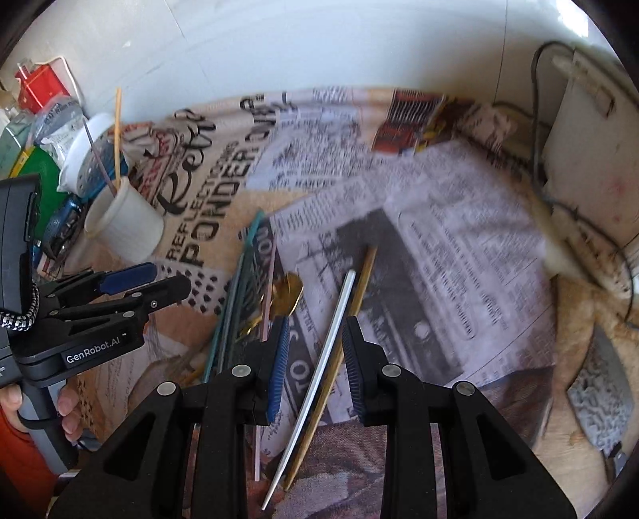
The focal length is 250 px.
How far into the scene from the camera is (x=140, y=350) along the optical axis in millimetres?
224

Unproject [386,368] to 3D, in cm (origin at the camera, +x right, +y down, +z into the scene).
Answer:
(2.6, 3.7, 7.9)

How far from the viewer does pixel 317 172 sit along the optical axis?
27.3 centimetres

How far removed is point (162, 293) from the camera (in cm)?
13.9

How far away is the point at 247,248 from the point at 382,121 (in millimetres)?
252

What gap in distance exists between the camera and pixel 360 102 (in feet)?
0.895

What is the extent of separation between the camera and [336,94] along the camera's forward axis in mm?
267

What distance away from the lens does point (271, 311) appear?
0.694 ft

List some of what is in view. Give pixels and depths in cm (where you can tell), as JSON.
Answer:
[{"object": "white chopstick", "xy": [332, 339], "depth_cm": 18.8}, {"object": "cup", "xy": [124, 228], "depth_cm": 22.9}, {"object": "cleaver", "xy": [599, 399]}]

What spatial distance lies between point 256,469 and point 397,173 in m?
0.323

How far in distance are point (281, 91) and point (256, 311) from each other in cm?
31.9

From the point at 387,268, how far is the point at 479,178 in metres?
0.166

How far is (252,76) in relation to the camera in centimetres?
28.7

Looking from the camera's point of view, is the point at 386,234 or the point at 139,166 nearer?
the point at 386,234

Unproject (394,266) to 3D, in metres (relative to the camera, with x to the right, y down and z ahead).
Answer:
(0.070, 0.003, 0.205)

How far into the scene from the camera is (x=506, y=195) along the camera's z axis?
0.208 m

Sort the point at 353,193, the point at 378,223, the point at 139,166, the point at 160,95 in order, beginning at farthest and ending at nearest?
the point at 139,166 > the point at 160,95 > the point at 353,193 > the point at 378,223

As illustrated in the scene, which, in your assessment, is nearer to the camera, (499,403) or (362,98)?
(499,403)
